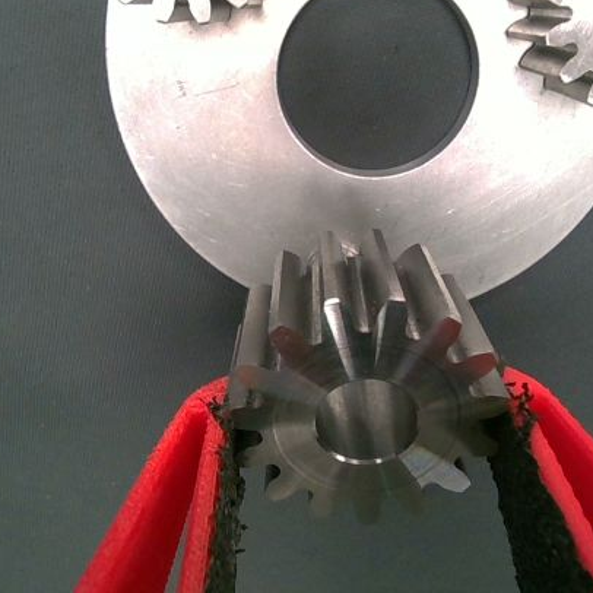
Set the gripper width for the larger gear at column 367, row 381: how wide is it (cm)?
About 3.9 centimetres
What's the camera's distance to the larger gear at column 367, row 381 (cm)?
About 8.2 centimetres
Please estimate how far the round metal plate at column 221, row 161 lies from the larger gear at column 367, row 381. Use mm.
About 84 millimetres
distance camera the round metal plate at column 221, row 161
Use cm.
About 14.8 centimetres
